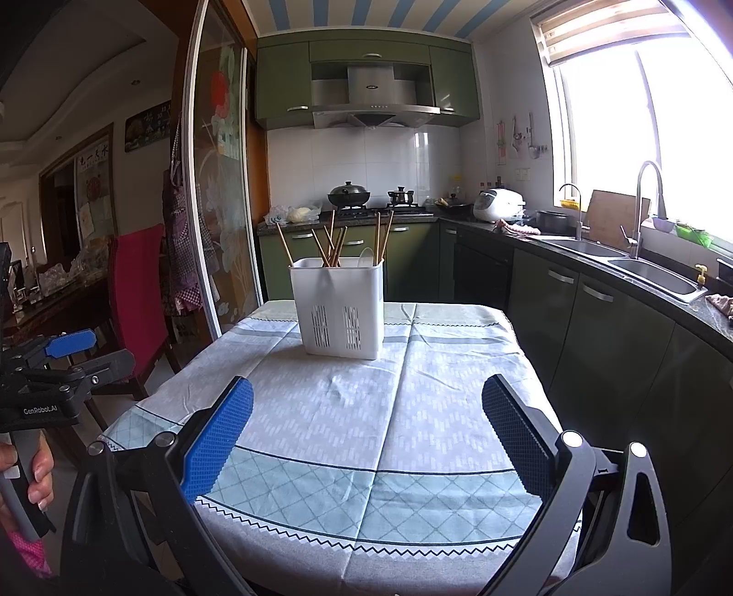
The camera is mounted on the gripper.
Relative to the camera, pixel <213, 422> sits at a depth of 77 millimetres.
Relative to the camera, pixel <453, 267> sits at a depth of 1776 millimetres.
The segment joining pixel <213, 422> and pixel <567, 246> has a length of 1437 millimetres.
